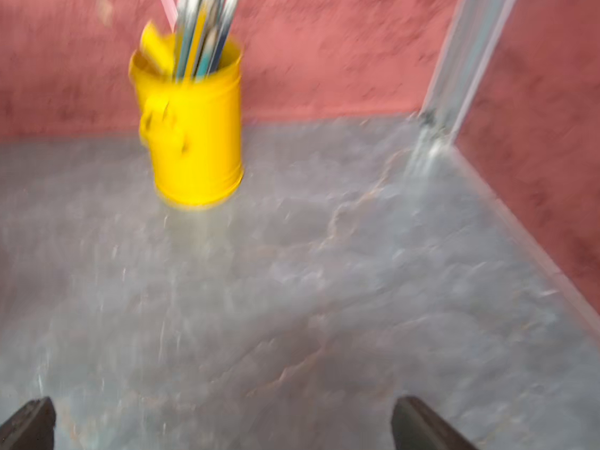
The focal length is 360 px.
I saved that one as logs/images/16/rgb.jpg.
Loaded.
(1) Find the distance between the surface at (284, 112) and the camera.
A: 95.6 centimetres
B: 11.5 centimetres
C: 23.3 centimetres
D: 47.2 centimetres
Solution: D
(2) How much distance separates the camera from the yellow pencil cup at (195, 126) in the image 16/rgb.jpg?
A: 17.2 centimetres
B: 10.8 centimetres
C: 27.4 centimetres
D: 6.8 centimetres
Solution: C
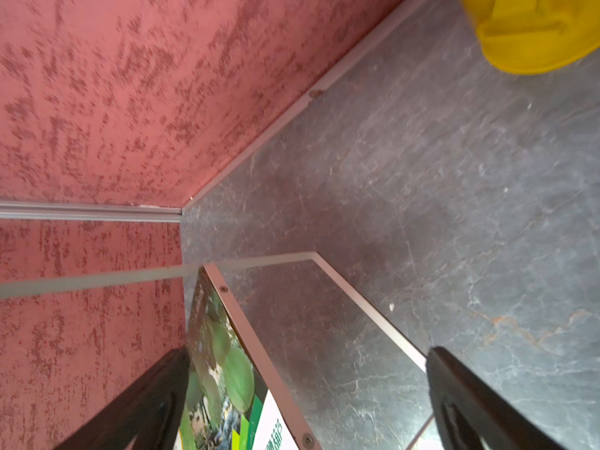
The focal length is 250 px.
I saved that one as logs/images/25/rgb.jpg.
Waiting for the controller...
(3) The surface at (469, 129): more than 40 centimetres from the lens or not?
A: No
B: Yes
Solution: A
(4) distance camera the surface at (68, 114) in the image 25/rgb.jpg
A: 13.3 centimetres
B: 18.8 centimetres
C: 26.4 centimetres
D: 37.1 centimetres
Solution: D
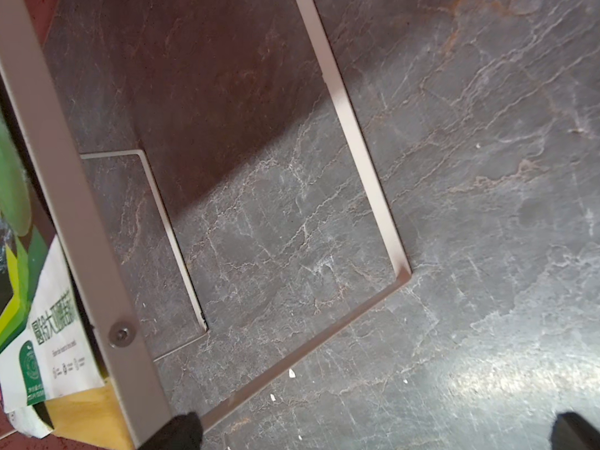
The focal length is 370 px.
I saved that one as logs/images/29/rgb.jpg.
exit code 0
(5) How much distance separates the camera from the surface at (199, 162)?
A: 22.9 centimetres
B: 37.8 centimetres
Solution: B
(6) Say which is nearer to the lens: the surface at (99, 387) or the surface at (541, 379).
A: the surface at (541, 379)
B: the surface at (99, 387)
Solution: B
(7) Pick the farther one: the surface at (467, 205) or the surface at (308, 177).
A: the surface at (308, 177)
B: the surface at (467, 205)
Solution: A
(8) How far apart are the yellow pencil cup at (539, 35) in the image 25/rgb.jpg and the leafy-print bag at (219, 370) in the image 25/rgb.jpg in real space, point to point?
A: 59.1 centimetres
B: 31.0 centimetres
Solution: B
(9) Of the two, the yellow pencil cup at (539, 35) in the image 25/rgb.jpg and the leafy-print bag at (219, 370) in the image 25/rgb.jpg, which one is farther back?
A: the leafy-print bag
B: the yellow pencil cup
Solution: A
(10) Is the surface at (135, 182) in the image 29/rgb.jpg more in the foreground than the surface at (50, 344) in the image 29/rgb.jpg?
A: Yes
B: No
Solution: B
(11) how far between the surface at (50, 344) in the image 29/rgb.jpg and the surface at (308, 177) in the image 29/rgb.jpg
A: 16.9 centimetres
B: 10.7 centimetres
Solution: A
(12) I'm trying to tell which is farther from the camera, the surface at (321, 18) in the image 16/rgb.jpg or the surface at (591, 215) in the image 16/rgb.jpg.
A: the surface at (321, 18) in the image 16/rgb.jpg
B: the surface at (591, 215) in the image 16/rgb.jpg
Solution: A
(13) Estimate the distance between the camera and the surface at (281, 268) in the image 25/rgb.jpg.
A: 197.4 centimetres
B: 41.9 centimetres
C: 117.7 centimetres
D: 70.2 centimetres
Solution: B
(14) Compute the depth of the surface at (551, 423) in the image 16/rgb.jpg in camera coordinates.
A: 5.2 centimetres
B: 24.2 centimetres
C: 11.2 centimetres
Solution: B
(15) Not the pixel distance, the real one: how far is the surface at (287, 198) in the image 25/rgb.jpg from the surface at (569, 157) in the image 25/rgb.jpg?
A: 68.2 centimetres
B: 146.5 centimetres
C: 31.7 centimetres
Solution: C
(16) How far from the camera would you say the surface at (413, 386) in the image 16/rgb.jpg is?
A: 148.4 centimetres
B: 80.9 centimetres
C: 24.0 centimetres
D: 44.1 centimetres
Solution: C
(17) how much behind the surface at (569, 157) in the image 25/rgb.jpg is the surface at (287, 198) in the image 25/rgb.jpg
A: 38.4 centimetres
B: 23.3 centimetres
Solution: B
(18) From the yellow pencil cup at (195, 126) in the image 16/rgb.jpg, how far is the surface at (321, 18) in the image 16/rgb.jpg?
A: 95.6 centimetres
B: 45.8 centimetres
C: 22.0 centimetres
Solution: C
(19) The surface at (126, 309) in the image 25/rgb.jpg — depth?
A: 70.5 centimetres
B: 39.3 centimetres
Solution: A
